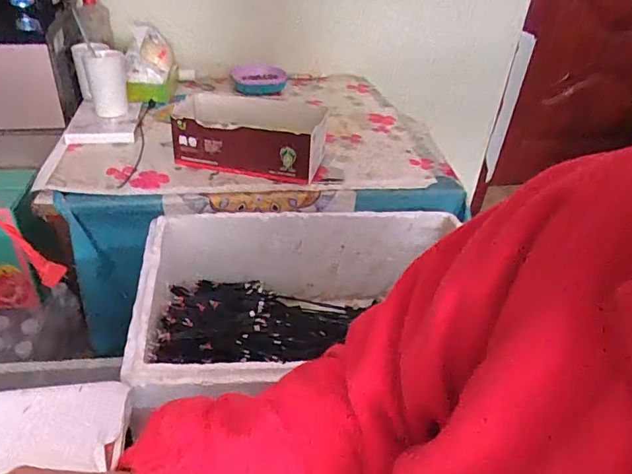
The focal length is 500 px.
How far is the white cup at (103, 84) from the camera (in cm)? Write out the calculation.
Edges: (103, 50), (109, 119)
Actual size ≈ 14.3 cm
Size in the image = sqrt((109 - 103)^2 + (119 - 50)^2) = 69 px
Depth = focal length * actual size / size in the image = 500 * 14.3 / 69 = 103.6 cm
